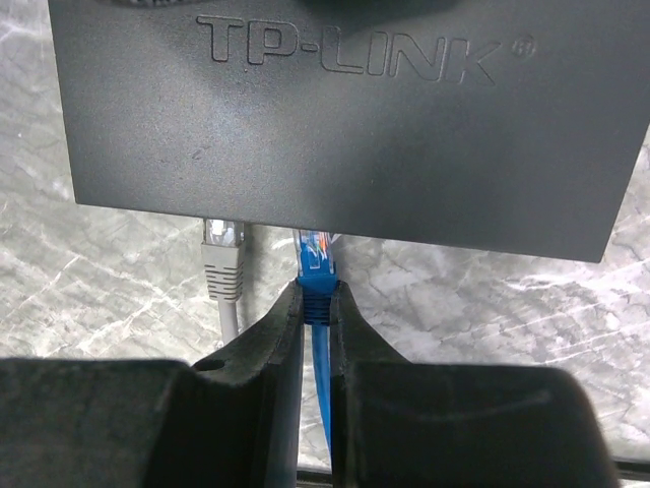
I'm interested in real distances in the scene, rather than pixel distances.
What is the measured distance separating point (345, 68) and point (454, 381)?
3.56 inches

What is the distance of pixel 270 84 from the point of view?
10.6 centimetres

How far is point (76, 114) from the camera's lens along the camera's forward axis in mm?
114

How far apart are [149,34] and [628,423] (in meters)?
0.220

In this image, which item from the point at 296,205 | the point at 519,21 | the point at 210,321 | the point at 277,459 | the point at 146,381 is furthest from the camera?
the point at 210,321

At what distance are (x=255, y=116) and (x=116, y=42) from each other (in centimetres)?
4.1

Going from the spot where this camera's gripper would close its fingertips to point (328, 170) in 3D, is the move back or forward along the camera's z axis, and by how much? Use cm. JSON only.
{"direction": "back", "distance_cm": 3.6}

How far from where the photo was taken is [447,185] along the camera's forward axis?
4.37 inches

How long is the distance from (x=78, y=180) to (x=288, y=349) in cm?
8.8

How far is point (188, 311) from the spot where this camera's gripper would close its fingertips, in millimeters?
55

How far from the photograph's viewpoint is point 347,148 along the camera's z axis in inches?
4.34

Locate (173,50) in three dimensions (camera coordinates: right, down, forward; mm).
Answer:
(-42, -51, 105)

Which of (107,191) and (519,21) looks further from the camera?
(107,191)

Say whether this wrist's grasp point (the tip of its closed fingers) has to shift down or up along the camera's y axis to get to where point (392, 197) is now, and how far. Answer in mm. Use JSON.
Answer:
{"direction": "up", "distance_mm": 31}

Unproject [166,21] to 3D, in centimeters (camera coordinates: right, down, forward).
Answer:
(-4.3, -5.7, 10.3)

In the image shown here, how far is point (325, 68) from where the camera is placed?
103 millimetres

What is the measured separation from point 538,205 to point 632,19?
0.047 meters

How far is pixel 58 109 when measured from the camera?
5.44 inches

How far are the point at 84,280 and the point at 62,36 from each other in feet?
0.308

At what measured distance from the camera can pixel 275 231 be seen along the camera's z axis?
14.6cm

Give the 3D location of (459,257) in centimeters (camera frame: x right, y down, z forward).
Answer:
(4.6, 0.6, 14.3)

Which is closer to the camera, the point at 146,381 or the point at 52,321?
the point at 146,381

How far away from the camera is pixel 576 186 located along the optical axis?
10.7 centimetres

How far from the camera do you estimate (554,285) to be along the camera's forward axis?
144 millimetres

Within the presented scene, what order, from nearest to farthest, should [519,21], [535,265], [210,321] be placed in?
1. [519,21]
2. [535,265]
3. [210,321]

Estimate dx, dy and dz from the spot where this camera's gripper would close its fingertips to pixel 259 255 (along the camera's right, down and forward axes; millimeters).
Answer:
(-22, -13, 1)

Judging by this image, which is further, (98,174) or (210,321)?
(210,321)
